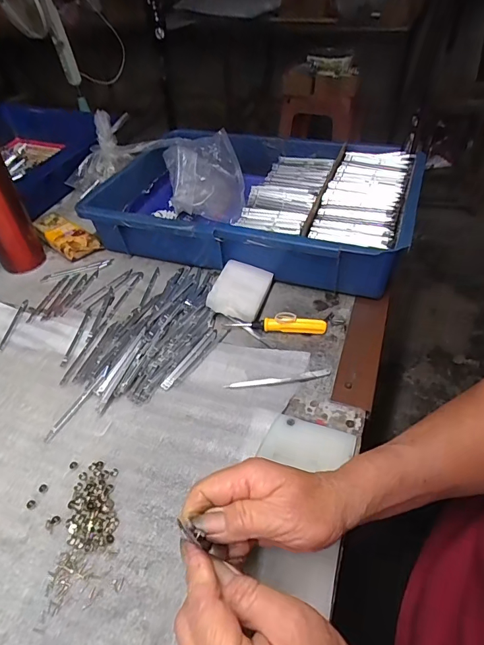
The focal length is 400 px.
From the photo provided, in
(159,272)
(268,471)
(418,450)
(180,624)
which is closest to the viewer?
(180,624)

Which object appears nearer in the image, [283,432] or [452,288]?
[283,432]

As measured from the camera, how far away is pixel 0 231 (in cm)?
52.0

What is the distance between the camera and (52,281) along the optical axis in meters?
0.541

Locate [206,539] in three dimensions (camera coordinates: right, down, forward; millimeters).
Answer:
(-21, 130, 241)

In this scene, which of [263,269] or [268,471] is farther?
[263,269]

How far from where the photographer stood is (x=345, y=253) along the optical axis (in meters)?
0.433

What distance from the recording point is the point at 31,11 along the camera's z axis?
1.334 meters

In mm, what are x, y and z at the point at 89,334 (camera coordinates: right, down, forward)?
(-178, 14, 472)

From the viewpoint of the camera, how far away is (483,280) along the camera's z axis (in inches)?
52.04

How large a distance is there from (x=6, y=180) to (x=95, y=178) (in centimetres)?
20.3

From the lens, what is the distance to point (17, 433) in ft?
1.255

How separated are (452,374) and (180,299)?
962 mm

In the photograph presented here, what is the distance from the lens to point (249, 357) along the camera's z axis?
1.429 feet

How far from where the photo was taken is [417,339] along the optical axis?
1325mm

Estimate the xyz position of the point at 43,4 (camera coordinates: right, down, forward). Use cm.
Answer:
(-65.4, -104.6, 132.9)

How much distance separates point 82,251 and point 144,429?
305 mm

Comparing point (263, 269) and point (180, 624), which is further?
point (263, 269)

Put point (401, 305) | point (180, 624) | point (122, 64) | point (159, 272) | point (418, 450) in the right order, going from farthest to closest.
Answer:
point (122, 64) → point (401, 305) → point (159, 272) → point (418, 450) → point (180, 624)

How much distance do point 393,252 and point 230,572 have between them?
1.096 ft

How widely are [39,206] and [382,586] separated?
717mm

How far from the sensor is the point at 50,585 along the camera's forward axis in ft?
0.963

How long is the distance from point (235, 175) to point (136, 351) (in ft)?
1.125
